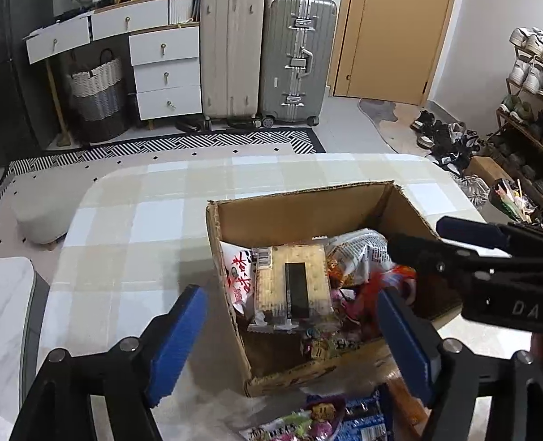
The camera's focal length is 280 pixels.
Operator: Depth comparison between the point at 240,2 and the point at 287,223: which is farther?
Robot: The point at 240,2 is farther.
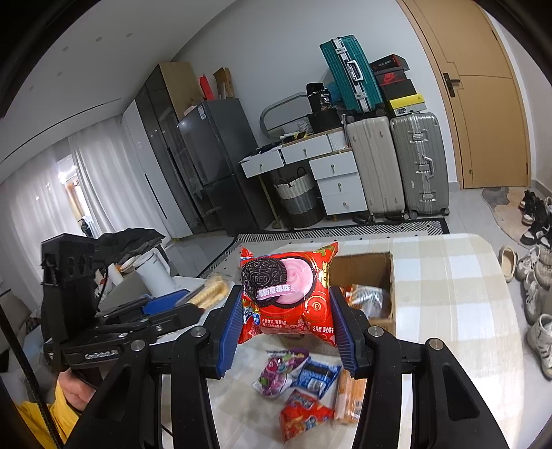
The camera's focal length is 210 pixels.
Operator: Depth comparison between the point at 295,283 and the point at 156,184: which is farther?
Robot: The point at 156,184 is farther.
